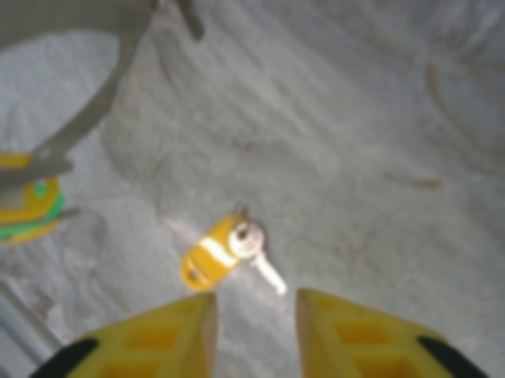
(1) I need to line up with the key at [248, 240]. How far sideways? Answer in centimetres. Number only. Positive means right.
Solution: -0.4
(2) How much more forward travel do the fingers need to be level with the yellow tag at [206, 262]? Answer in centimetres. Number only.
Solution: 5.9
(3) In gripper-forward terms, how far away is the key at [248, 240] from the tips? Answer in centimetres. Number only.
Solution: 5.9
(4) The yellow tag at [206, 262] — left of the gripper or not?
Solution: yes
